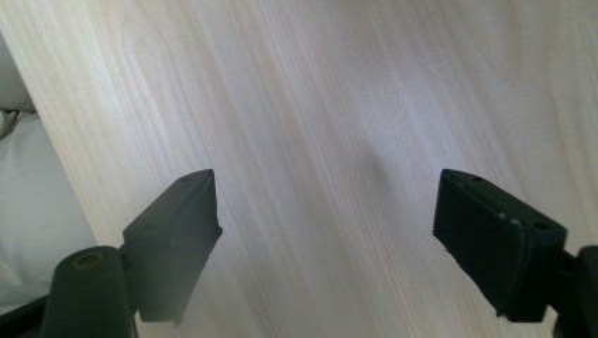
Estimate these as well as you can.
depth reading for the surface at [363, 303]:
16.7 cm
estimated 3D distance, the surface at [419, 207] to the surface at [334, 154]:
5.2 cm
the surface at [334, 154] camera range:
16.0 cm
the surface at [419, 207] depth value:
15.8 cm
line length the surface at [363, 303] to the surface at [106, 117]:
17.7 cm
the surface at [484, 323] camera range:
16.1 cm
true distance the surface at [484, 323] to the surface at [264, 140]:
15.2 cm
